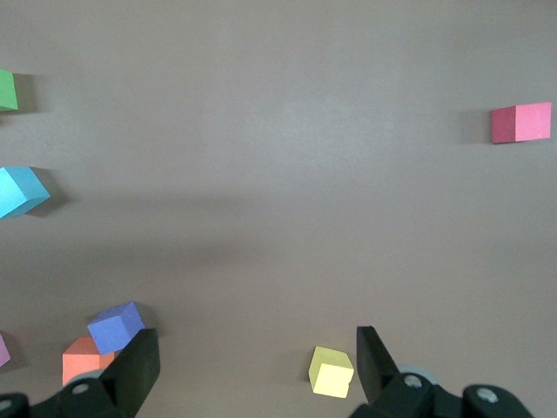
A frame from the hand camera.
<question>Find the distance between pixel (301, 268) and the camera.</question>
<answer>24.6 inches.</answer>
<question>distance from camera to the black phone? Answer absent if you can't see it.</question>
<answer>absent</answer>
<question>Give the pixel coordinates of a yellow block. Answer absent if you can't see it.</question>
<answer>(331, 372)</answer>
<question>From where this photo was taken, how far away is pixel (49, 387)?</question>
<answer>24.8 inches.</answer>
